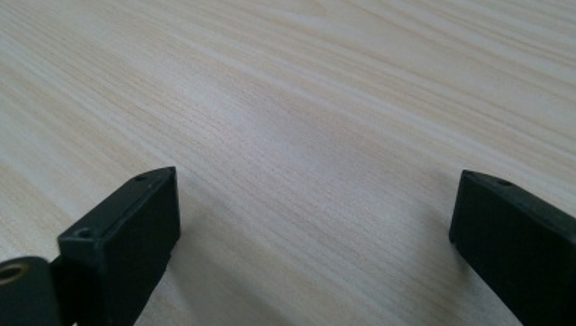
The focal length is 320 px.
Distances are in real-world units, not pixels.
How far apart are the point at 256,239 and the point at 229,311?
0.022m

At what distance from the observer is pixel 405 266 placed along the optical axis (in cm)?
9.9

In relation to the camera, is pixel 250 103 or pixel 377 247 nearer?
pixel 377 247

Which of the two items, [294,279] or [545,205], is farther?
[294,279]

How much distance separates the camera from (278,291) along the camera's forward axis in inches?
3.74

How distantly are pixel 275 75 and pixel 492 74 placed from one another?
3.57 inches

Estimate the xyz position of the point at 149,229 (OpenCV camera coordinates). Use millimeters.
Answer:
(-30, 15, 70)

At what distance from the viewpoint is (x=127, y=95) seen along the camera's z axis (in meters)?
0.127

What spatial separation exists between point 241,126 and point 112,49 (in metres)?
0.072

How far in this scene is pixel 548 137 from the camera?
12.0 centimetres

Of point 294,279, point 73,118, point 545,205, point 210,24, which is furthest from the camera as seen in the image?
point 210,24

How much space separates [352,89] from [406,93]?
22 mm

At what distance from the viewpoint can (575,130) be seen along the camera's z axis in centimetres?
12.2

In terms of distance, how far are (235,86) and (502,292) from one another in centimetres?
10.8

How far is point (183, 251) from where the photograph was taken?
10.0 centimetres

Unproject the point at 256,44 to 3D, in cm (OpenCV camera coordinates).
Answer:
(-1.4, -5.2, 14.1)

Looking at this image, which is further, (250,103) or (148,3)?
(148,3)

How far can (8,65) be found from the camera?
0.134 m

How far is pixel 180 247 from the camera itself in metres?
0.101

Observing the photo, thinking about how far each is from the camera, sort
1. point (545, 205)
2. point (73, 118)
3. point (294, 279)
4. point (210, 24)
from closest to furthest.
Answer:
point (545, 205)
point (294, 279)
point (73, 118)
point (210, 24)

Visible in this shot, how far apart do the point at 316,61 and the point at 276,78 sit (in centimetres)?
2.0

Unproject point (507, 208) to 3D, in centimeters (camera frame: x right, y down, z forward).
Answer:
(4.7, 1.0, 6.9)

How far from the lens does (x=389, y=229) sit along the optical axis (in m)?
0.104
